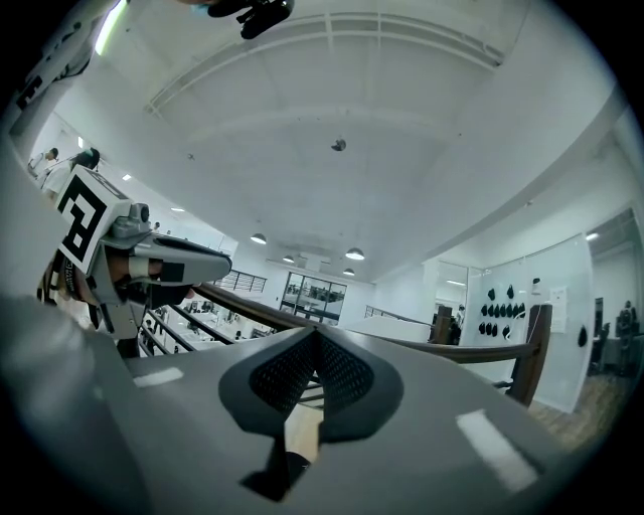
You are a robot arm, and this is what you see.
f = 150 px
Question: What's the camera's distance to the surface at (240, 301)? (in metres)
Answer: 0.645 metres

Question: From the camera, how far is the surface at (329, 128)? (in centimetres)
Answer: 205.1 centimetres

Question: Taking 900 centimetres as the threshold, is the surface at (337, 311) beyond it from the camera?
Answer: no

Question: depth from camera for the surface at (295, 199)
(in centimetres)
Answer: 392.4 centimetres

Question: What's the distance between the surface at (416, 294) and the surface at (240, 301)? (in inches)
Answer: 137.1 inches

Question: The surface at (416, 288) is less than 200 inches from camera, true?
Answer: yes

